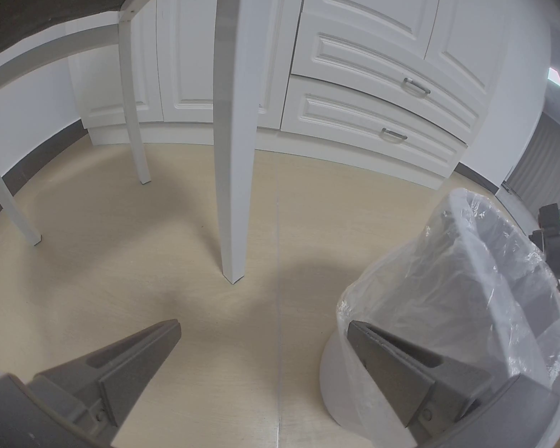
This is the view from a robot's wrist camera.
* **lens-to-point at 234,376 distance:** 18.8 cm.
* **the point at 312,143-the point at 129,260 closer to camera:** The point at 129,260.
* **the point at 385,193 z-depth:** 59.4 cm.
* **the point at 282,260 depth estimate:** 33.3 cm.
